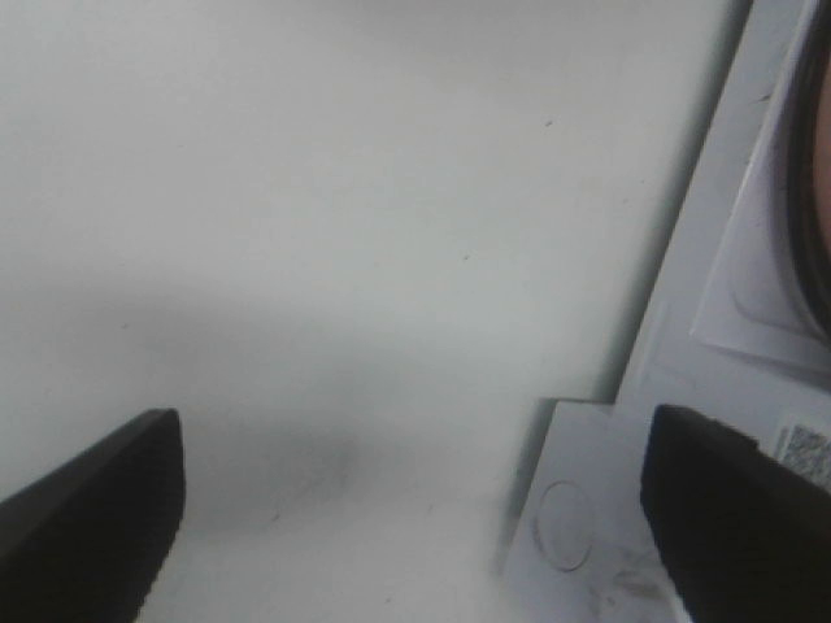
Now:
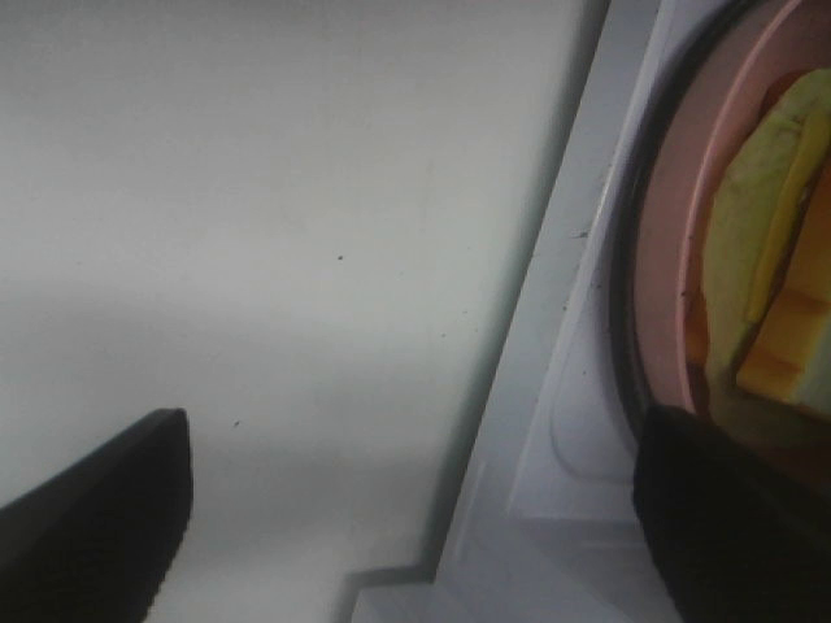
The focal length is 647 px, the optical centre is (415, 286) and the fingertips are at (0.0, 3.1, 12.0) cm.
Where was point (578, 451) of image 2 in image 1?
[751, 296]
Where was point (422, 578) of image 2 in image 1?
[603, 402]
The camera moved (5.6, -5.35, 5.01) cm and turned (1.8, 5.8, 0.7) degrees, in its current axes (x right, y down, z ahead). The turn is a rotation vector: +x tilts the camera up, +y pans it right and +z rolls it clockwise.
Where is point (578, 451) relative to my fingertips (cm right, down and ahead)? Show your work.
Same point in image 1: (751, 296)
Lens distortion: small
With the camera's turn undone = (751, 296) rotated by (-1.8, -5.8, -0.7) degrees = (672, 312)
Parallax in y = 312 − 451 = -139 px
Pixels from centre = 312 − 286 = 26 px
Depth = (focal length × move down − pixels from centre × move ahead) / parallax = (647 × (-5.35) − 26 × 5.01) / (-139) = (-3461.45 − 130.26) / (-139) = -3591.71 / (-139) = 25.8 cm
Right of the camera = (x − centre x) × depth / focal length = (578 − 415) × 25.8 / 647 = 6.5 cm
Down from the camera = (y − centre y) × depth / focal length = (451 − 286) × 25.8 / 647 = 6.6 cm
From the fingertips = (right, down, depth) − fingertips = (6.5, 6.6, 25.8) − (0.0, 3.1, 12.0) = (6.5, 3.5, 13.8) cm
Would the fingertips close on that exact spot? no
